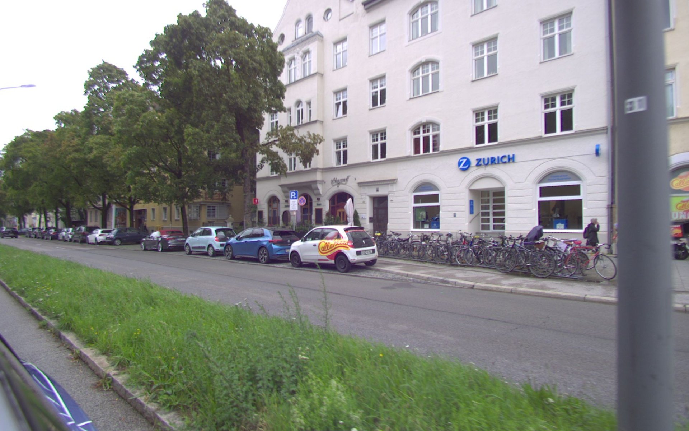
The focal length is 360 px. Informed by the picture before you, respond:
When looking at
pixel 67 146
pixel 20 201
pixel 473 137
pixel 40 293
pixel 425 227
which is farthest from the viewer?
pixel 20 201

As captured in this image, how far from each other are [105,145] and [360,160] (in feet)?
72.5

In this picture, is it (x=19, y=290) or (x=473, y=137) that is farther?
(x=473, y=137)

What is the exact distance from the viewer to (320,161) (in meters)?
26.8

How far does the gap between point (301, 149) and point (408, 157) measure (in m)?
6.44

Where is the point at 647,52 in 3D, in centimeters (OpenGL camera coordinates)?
(126, 64, -147)

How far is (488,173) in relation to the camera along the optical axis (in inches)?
736

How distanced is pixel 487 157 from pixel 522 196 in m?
2.62

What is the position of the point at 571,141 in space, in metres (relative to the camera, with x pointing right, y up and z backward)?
(10.55, 3.22, -16.23)

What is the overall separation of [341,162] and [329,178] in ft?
10.9

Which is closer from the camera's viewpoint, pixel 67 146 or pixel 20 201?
pixel 67 146

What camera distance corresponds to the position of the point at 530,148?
56.9 feet

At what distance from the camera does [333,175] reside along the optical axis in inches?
1026

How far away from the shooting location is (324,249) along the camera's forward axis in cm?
1269

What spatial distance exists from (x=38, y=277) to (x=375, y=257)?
924 cm

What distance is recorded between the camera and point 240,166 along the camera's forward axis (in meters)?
22.8

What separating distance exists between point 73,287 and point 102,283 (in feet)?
1.52

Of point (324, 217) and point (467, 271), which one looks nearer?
point (467, 271)

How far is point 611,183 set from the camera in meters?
15.2

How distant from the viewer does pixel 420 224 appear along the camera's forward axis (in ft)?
71.2

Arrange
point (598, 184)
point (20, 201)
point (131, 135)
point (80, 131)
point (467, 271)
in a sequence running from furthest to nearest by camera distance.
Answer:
point (20, 201) > point (80, 131) > point (131, 135) > point (598, 184) > point (467, 271)

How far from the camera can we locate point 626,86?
153cm

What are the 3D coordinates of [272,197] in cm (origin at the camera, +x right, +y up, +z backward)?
(-571, 146, -3083)
